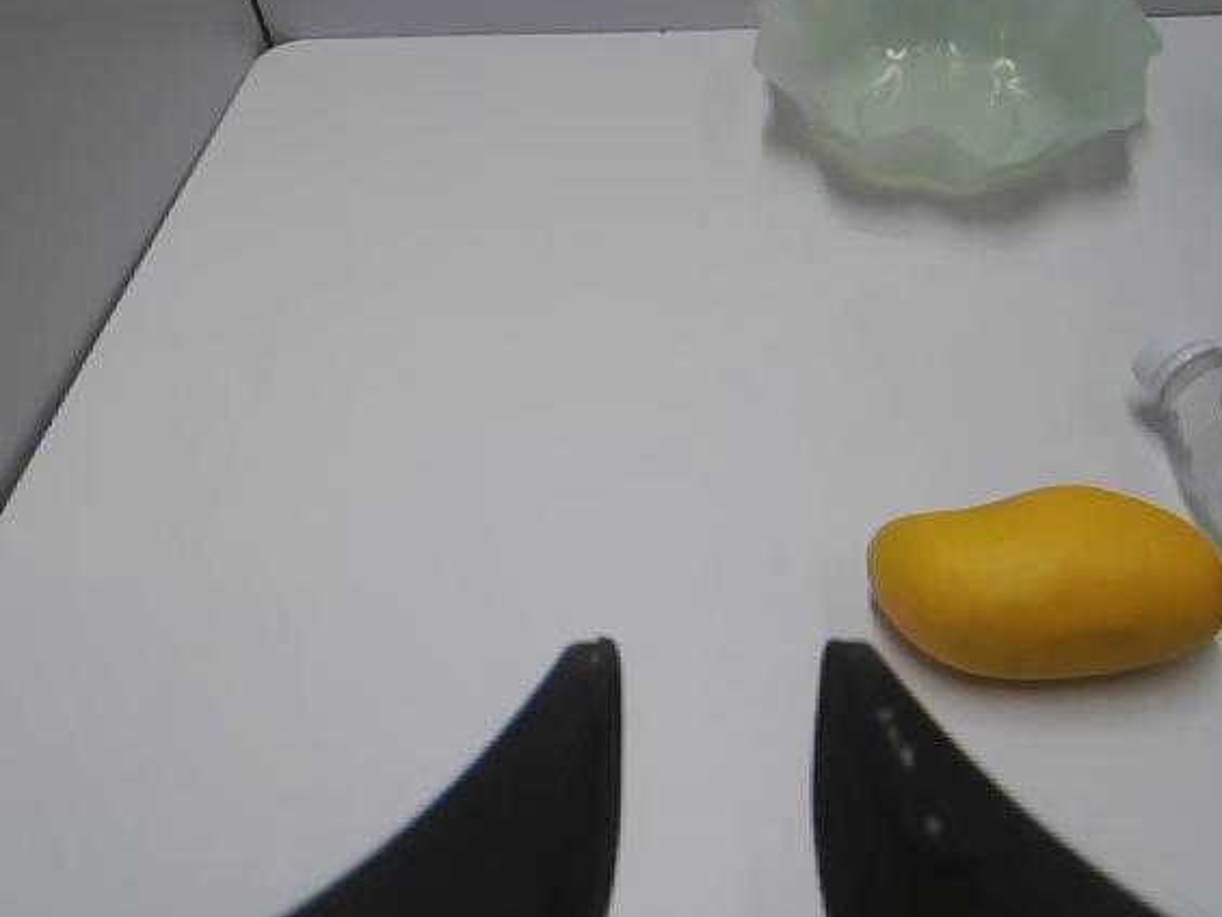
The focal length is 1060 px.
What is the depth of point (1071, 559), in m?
0.348
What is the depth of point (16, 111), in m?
0.457
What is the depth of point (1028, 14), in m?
0.615
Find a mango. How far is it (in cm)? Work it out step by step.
Location: (1060, 580)
Endpoints: (888, 618), (1217, 552)
Size in pixels = √((1217 − 888)² + (618 − 552)²) = 336 px
True size ≈ 10.9 cm
Distance = focal length × true size ÷ size in pixels = 1060 × 10.9 ÷ 336 = 34.4 cm
